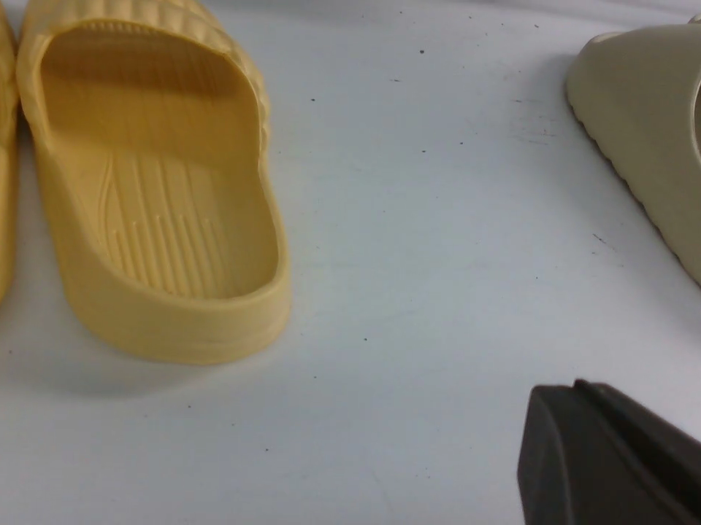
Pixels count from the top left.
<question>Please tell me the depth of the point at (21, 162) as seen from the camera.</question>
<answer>10.8 inches.</answer>
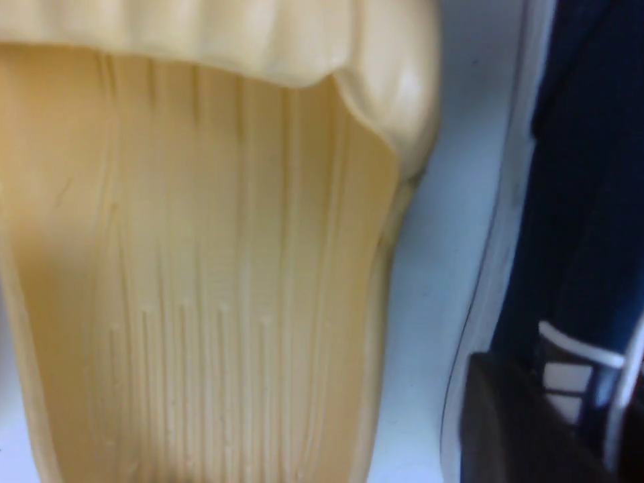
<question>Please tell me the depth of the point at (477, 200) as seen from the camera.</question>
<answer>5.9 inches.</answer>
